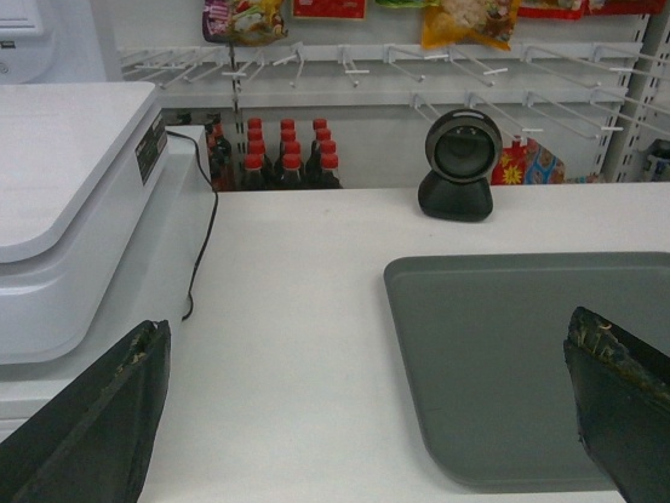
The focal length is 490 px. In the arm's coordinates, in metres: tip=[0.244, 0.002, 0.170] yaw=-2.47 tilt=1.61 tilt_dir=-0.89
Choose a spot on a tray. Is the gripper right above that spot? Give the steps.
Tray: pixel (474, 433)
Spot straight below the gripper: below the image
Offset right in the image: about 0.106 m
Offset up in the image: about 0.161 m
Image right, in the arm's axes = (cos(yaw), sin(yaw)) = (cos(-2.47), sin(-2.47)) = (-0.783, -0.622)
Image up, in the arm's axes = (-sin(yaw), cos(yaw)) = (0.622, -0.783)
Move = offset right * image right + offset up * image up = 0.106 * (-0.783, -0.622) + 0.161 * (0.622, -0.783) = (0.017, -0.192) m
Goal = tip + move = (0.244, 0.002) + (0.017, -0.192) = (0.261, -0.190) m
Distance to move = sqrt(0.017^2 + (-0.192)^2) = 0.193 m
Lined up (within 0.02 m)? 0.193 >= 0.02, so no
